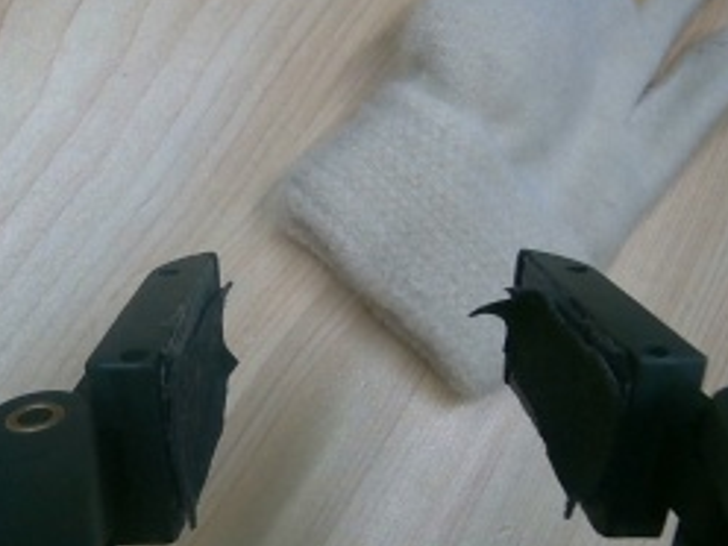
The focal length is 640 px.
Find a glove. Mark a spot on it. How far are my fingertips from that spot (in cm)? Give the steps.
Where the fingertips would meet: at (354, 286), depth ≈ 10.8 cm
Glove: at (518, 145), depth ≈ 18.3 cm
Forward = object depth − fingertip depth = 18.3 − 10.8 = 7.5 cm
Right of the fingertips ≈ 5.0 cm
Down from the fingertips ≈ -4.4 cm
Straight-line distance = √(forward² + right² + down²) = √(7.5² + 5.0² + (-4.4)²) = 10.0 cm
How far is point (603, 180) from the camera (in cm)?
19.5
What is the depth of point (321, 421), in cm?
15.6
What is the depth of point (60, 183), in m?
0.159
